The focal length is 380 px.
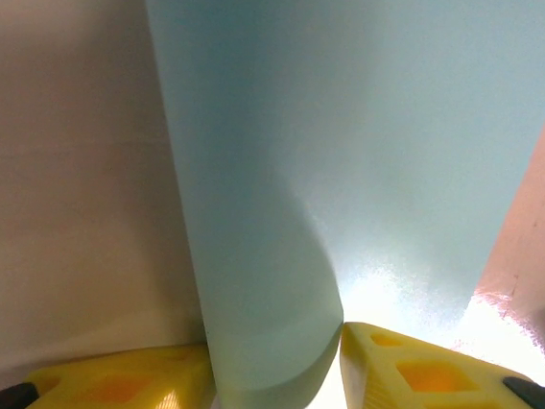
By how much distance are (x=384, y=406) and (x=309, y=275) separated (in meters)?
0.027

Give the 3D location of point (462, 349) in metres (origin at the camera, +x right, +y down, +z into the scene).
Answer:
(0.077, 0.059, 0.155)

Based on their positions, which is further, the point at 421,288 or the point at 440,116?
the point at 421,288

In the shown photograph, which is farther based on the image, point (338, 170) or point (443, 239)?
point (443, 239)

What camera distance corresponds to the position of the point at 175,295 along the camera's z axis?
7.5 cm

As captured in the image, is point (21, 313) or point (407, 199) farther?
point (407, 199)

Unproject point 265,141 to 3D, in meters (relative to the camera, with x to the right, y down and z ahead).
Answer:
(-0.001, -0.010, 0.060)

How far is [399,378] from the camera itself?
65 millimetres

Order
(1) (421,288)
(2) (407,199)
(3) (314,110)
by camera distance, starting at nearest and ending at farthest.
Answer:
(3) (314,110), (2) (407,199), (1) (421,288)

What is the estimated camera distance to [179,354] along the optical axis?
8.0cm

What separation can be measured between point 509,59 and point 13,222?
9.4cm

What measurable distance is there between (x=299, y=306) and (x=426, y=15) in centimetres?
5.9

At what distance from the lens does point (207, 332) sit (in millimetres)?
79

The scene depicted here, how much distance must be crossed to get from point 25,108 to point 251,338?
0.192 ft

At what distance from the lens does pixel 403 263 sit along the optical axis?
0.096 metres

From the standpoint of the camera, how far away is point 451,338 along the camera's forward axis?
141 mm

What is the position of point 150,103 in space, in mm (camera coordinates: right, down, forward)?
(-18, -15, 53)

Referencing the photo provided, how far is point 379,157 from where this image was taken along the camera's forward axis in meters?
0.074

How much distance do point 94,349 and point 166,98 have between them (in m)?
0.053

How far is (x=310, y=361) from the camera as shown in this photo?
9.1 cm

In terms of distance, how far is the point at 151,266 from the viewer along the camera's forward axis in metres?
0.069

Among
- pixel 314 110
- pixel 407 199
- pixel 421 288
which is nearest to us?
pixel 314 110
